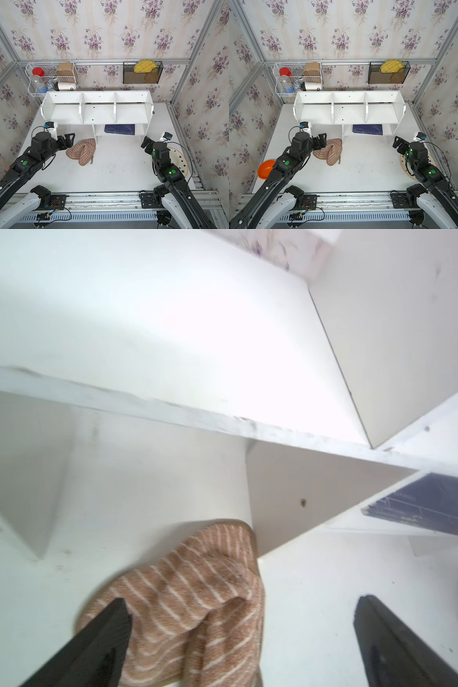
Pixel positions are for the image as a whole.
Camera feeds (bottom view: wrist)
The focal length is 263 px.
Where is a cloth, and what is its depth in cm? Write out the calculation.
Position in the image: (199, 613)
Edge pixels: (85, 608), (264, 608)
Size in pixels = 264 - 85 = 179 px
True size ≈ 17.5 cm
Depth = focal length × true size / size in pixels = 263 × 17.5 / 179 = 25.7 cm
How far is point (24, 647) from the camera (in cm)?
22.6
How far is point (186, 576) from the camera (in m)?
0.256
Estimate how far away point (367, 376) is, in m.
0.150
